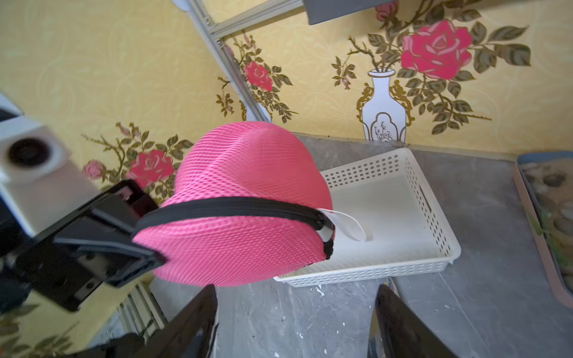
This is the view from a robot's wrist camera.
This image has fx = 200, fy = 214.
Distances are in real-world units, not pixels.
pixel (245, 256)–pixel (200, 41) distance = 78.6 centimetres
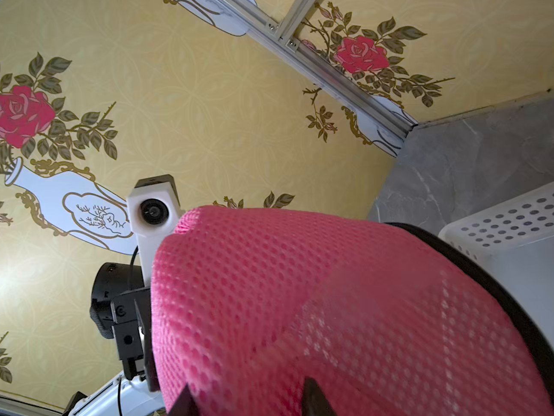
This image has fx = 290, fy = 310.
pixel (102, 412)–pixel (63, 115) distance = 57.1 centimetres
